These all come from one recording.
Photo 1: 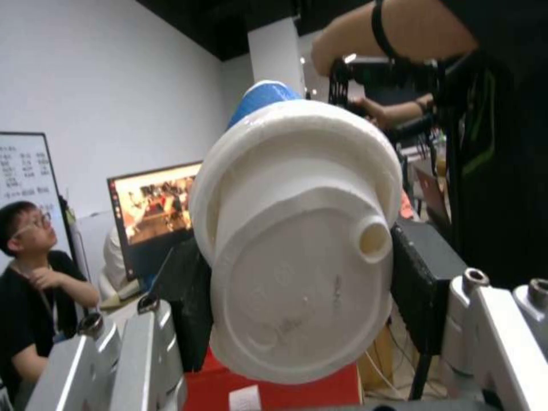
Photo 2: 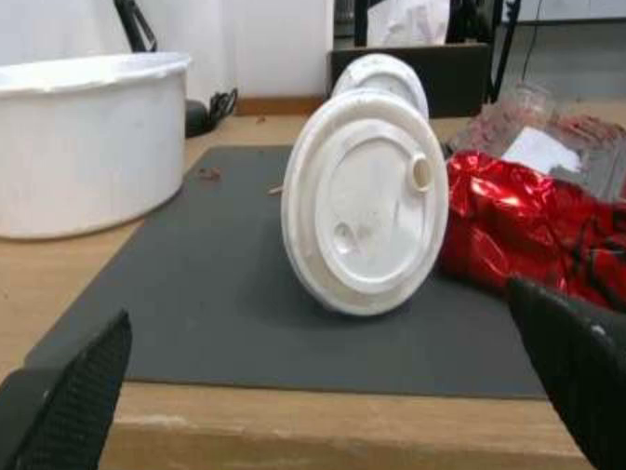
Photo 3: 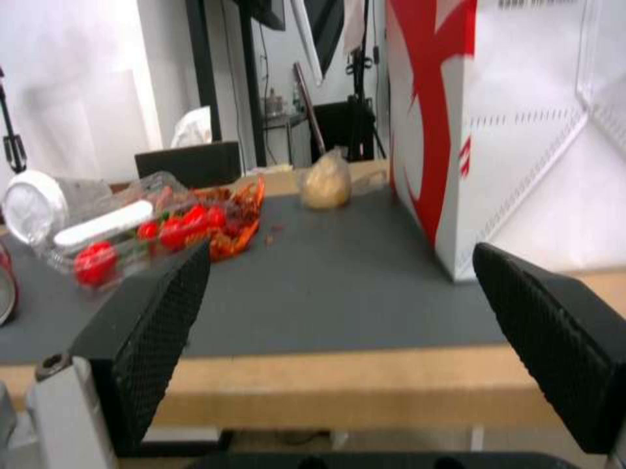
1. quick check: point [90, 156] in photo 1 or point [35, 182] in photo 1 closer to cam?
point [35, 182] in photo 1
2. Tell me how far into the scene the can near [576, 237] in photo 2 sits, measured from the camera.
0.24m
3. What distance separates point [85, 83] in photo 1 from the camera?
2.76m
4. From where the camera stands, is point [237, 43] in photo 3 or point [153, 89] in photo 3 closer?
point [153, 89] in photo 3
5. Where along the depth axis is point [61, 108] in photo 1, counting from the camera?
2.54m
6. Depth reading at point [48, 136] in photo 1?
2.42m
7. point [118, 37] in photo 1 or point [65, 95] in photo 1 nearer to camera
point [65, 95] in photo 1
